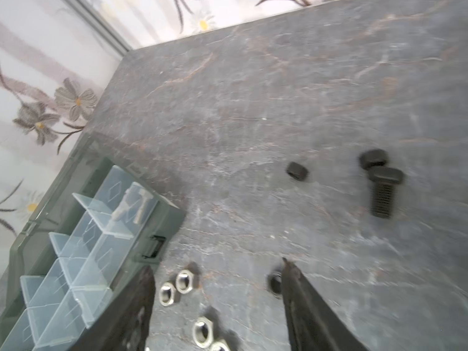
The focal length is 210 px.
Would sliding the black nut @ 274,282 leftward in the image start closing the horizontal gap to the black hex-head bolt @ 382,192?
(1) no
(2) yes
(1)
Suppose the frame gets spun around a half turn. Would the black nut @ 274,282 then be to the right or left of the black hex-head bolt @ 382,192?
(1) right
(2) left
(1)
